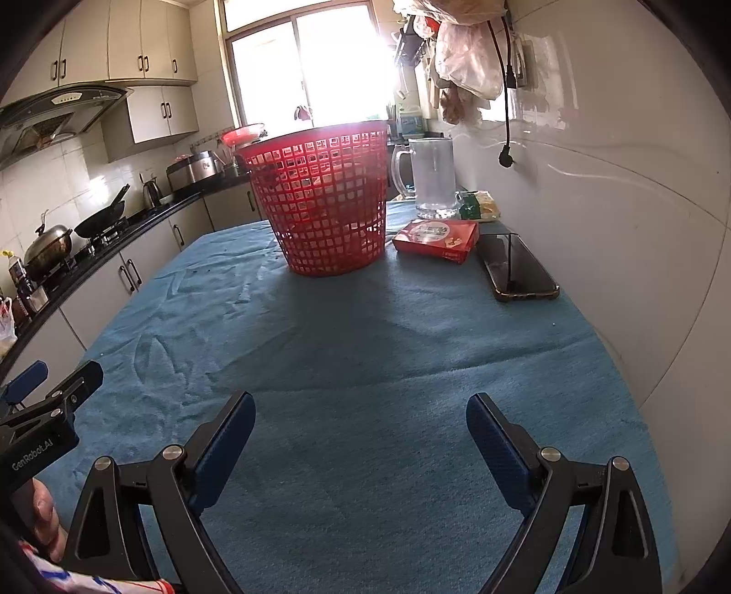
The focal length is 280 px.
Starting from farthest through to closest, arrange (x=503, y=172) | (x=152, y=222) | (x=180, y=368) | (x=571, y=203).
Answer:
1. (x=152, y=222)
2. (x=503, y=172)
3. (x=571, y=203)
4. (x=180, y=368)

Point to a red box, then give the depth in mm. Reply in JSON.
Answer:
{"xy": [437, 240], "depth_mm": 347}

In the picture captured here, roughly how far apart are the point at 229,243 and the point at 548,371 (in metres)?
0.599

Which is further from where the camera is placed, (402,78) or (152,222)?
(402,78)

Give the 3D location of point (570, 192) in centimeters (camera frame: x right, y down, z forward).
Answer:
(36.9, -21.7, 35.6)

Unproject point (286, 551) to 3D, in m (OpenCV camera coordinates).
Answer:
(-0.042, 0.133, 0.113)

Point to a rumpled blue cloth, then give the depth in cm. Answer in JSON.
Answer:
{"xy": [366, 347], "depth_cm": 24.2}

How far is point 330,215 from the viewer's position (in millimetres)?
296

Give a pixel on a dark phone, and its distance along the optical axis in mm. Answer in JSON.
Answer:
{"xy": [519, 267], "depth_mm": 293}

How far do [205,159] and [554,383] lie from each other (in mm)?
1921

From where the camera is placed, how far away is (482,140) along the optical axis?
27.72 inches

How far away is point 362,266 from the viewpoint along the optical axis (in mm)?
357

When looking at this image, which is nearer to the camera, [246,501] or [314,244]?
[246,501]

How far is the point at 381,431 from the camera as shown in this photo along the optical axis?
17.5cm

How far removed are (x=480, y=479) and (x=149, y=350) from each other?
37.4 centimetres

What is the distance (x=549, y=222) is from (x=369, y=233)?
0.403 meters

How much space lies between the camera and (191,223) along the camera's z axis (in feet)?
4.371

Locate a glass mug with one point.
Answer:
(430, 178)

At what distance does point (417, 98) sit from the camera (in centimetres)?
133.7

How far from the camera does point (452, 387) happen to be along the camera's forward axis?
0.194 m

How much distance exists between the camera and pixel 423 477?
14.4cm
